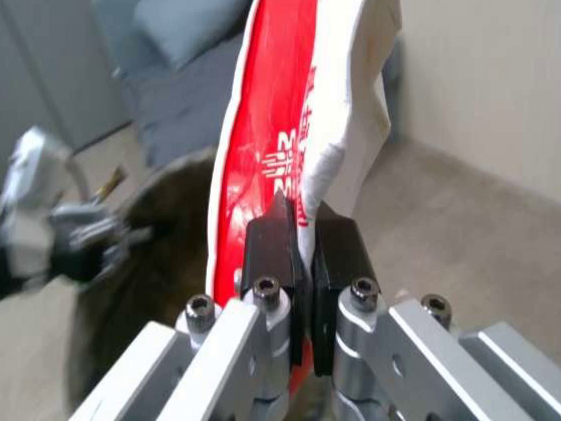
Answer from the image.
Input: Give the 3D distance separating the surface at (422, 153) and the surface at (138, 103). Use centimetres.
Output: about 94.4 cm
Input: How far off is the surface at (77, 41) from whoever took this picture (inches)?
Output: about 67.4 in
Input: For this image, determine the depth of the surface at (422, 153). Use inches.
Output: about 40.8 in
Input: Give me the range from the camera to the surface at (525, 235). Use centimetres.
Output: about 73.8 cm
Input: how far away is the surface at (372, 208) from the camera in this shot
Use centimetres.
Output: about 93.1 cm
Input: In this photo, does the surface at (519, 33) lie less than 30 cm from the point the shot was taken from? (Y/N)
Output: N
